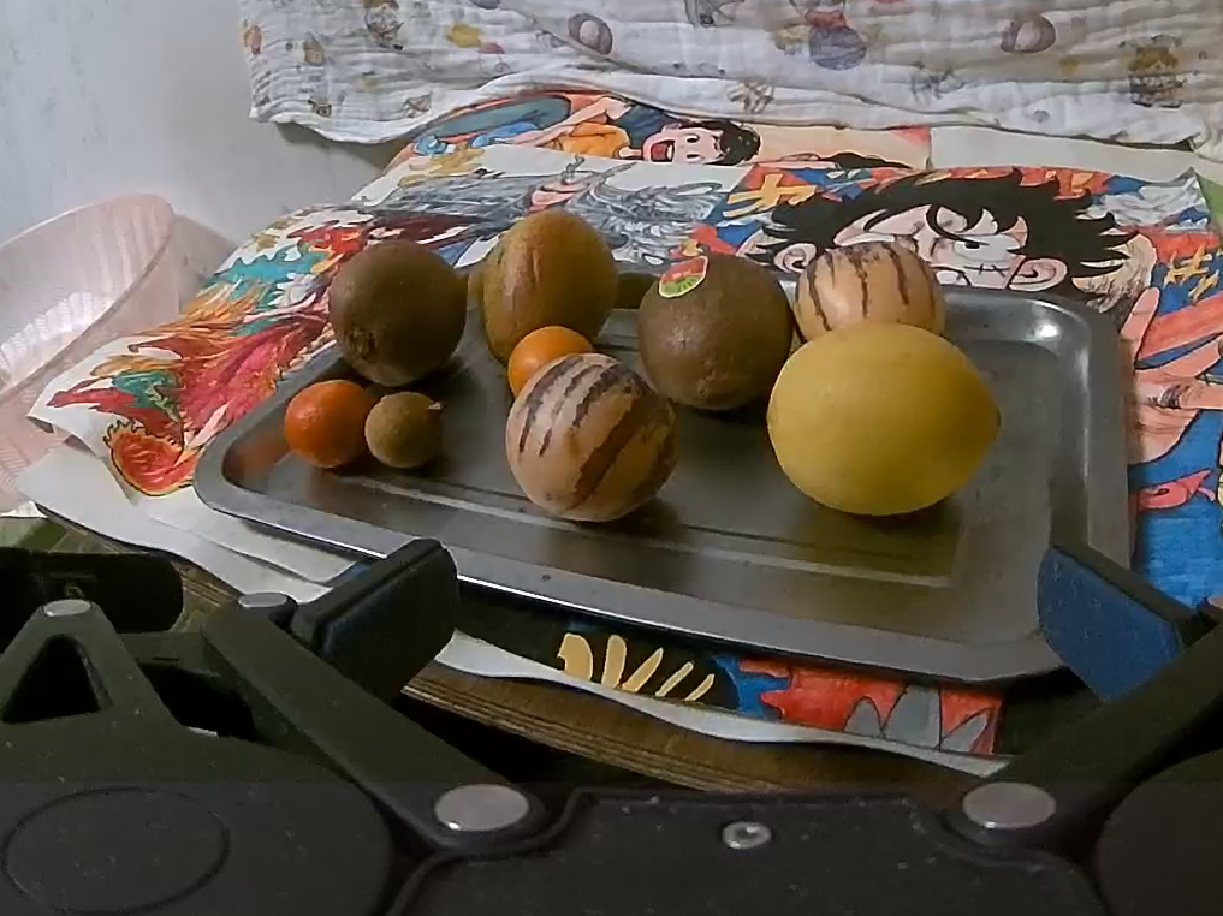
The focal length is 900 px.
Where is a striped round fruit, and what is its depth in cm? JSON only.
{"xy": [594, 436], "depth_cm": 24.1}
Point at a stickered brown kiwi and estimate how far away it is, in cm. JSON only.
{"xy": [717, 328], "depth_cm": 30.5}
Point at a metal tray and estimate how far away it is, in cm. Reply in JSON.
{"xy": [1081, 418], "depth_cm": 27.6}
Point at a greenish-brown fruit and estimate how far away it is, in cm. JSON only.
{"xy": [548, 280], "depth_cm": 34.1}
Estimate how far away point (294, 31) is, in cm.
74.4
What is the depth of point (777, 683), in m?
0.20
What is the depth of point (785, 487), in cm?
27.8
